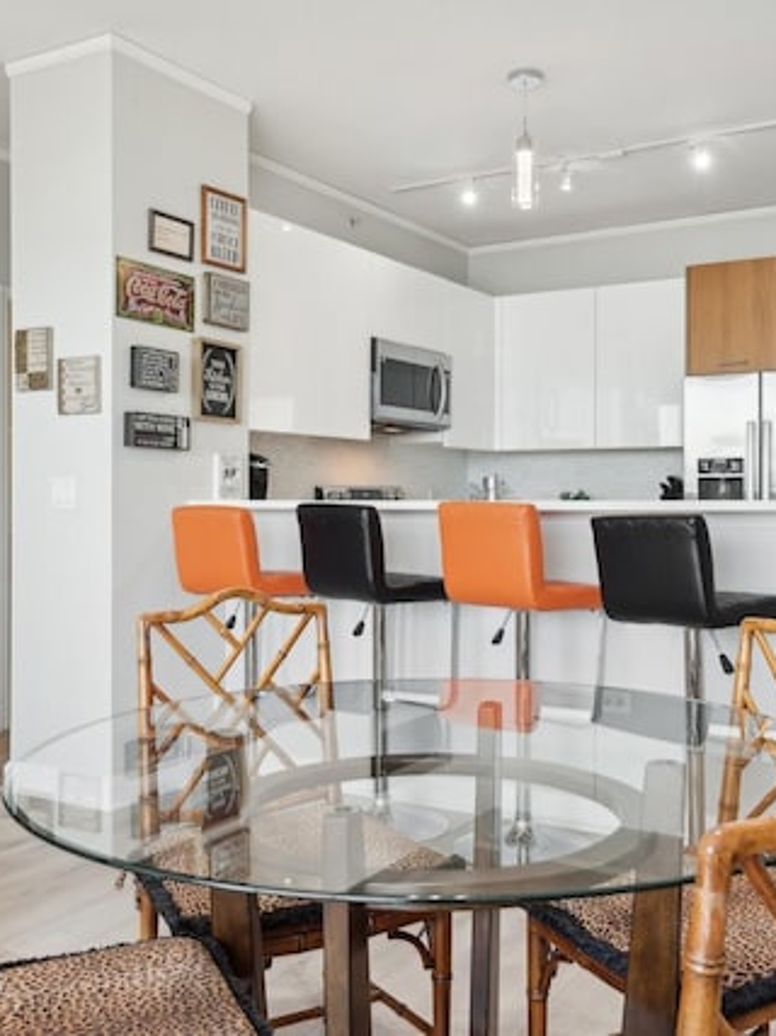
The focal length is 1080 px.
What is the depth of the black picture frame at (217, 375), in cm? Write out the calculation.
Edges: (218, 341), (215, 420)
True size ≈ 30.7 cm
Size in the image = sqrt((218 - 215)^2 + (420 - 341)^2) = 79 px
Distance from the camera = focal length * true size / size in the image = 1080 * 30.7 / 79 = 419.7 cm
